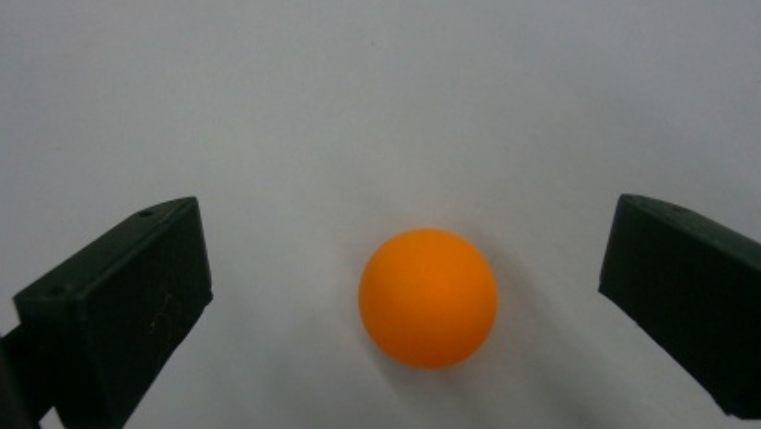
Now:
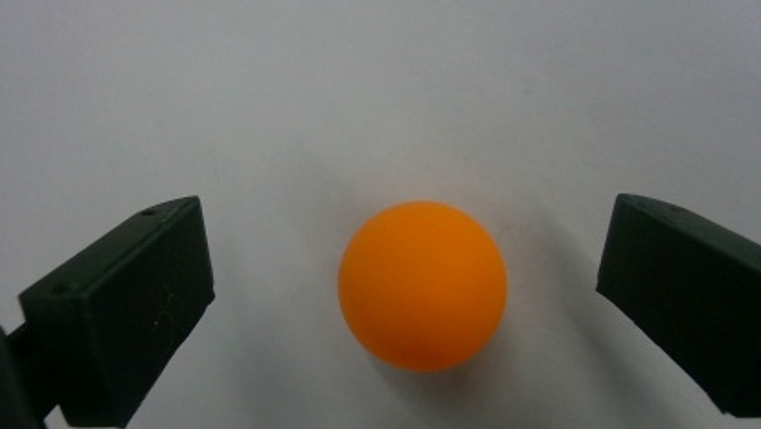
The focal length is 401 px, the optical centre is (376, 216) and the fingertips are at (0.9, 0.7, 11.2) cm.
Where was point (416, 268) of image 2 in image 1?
[424, 280]
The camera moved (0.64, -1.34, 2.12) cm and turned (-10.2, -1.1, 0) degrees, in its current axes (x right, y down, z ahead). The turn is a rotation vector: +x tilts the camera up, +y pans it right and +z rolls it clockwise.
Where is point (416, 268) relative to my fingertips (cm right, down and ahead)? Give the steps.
Same point in image 1: (424, 280)
Lens distortion: small
With the camera's turn undone = (424, 280) rotated by (10.2, 1.1, 0) degrees = (431, 208)
Disparity in y = 208 - 268 = -60 px
Pixels from centre = 208 - 216 = -8 px
Depth = (focal length * move down - pixels from centre * move ahead) / disparity = (401 * (-1.34) - (-8) * 2.12) / (-60) = (-537.34 - (-16.96)) / (-60) = -520.38 / (-60) = 8.7 cm
Right of the camera = (x - centre x) * depth / focal length = (416 - 376) * 8.7 / 401 = 0.9 cm
Down from the camera = (y - centre y) * depth / focal length = (268 - 216) * 8.7 / 401 = 1.1 cm
Offset = (right, down, depth) - fingertips = (0.9, 1.1, 8.7) - (0.9, 0.7, 11.2) = (0.0, 0.4, -2.5) cm
If I closed now, would that point be between the fingertips? maybe
